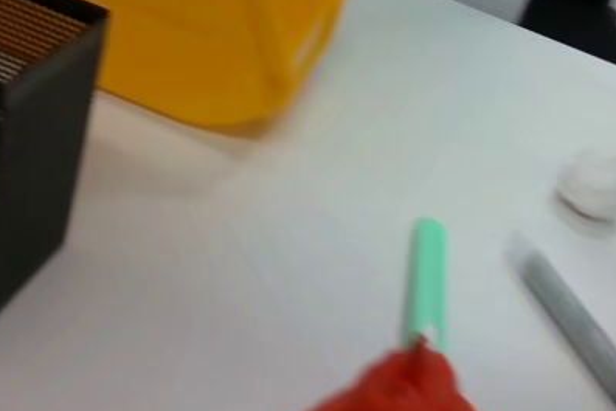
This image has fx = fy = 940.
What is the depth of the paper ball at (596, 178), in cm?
53.3
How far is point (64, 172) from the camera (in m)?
0.357
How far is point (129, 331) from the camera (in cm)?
36.2
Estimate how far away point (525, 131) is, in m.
0.612
